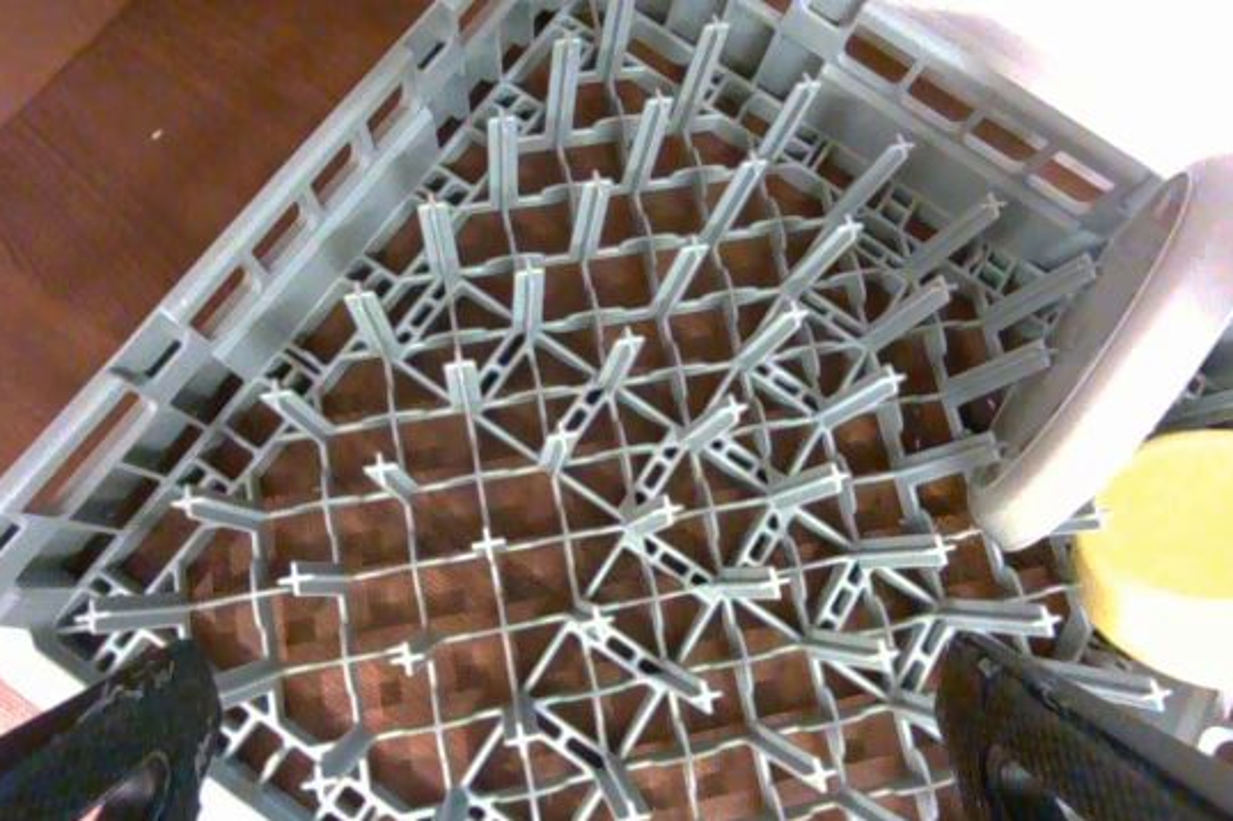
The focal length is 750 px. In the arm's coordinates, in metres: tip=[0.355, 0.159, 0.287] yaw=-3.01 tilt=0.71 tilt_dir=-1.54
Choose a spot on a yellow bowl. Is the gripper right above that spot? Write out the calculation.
Yellow bowl: at (1195, 572)
Going straight down, the gripper lands at: (532, 624)
Error right in the picture ≈ 0.281 m
Error up in the picture ≈ 0.024 m
Picture right, in the arm's axes = (cos(yaw), sin(yaw)) = (cos(-3.01), sin(-3.01)) = (-0.991, -0.131)
Picture up, in the arm's axes = (-sin(yaw), cos(yaw)) = (0.131, -0.991)
Move = error right × picture right + error up × picture up = 0.281 × (-0.991, -0.131) + 0.024 × (0.131, -0.991) = (-0.275, -0.061) m
New position = tip + move = (0.355, 0.159) + (-0.275, -0.061) = (0.080, 0.098) m
Length of the move = √((-0.275)² + (-0.061)²) = 0.282 m
Lined up (within 0.02 m)? 0.282 ≥ 0.02, so no
